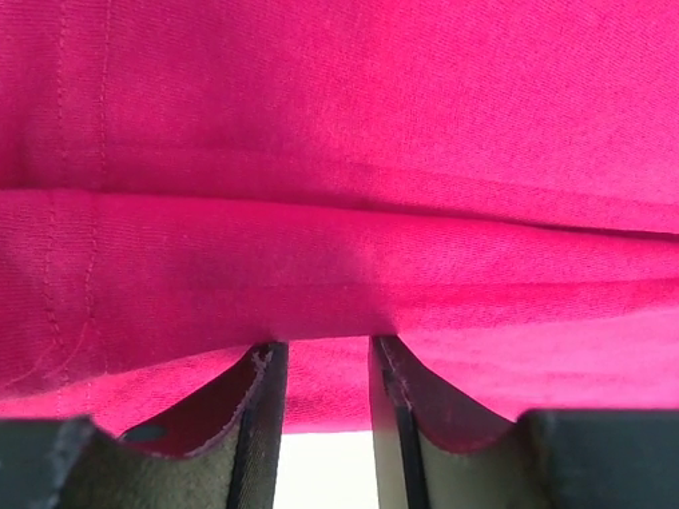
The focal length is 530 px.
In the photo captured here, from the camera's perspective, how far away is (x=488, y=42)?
11.7 centimetres

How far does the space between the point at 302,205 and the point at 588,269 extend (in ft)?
0.341

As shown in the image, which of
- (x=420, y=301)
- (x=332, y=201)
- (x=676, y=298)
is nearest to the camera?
(x=332, y=201)

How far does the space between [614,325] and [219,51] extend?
18.5 centimetres

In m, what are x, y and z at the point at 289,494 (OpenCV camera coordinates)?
(-0.021, 0.100, 0.215)

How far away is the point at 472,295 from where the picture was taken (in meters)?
0.162

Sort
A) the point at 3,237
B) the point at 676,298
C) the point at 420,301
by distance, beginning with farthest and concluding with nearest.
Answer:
1. the point at 676,298
2. the point at 420,301
3. the point at 3,237

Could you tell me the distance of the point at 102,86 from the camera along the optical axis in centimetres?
9.7

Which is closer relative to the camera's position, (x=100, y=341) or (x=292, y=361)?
(x=100, y=341)

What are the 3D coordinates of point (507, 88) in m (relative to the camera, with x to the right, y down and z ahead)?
(0.040, -0.040, 0.126)

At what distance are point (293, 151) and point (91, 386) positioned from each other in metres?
0.085

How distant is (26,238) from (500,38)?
10.8cm

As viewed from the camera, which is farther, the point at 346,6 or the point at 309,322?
the point at 309,322

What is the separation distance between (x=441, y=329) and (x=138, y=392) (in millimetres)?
93

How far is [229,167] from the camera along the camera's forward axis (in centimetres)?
11.6

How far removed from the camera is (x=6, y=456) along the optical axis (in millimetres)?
32

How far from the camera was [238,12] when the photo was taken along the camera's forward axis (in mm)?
98

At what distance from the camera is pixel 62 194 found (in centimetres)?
10.3

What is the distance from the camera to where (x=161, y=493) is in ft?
0.157

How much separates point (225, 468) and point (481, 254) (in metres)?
0.108

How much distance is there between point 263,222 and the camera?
0.405 feet

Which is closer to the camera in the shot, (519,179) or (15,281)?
(15,281)

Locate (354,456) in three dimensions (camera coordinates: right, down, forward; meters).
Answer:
(0.006, 0.082, 0.210)
